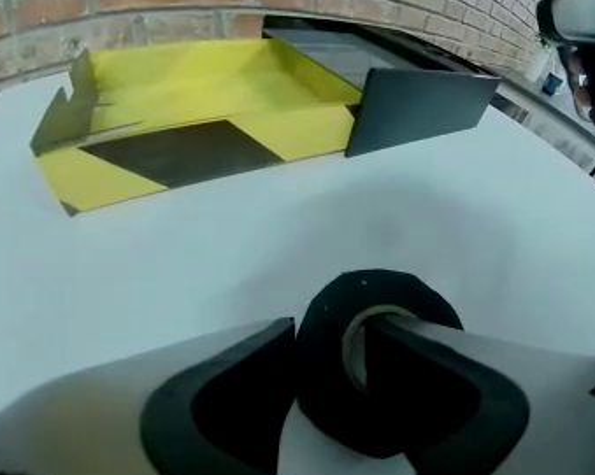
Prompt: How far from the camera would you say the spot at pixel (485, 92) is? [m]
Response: The depth is 0.245 metres.

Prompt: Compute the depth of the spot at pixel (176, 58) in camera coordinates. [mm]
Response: Approximately 243 millimetres.

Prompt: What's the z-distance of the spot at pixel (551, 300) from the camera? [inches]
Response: The depth is 5.8 inches.

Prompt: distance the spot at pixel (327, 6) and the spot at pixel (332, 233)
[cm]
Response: roughly 47.9 centimetres

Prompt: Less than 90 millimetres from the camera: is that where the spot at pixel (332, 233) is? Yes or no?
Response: no

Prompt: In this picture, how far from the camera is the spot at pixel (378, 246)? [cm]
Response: About 16.4 centimetres.

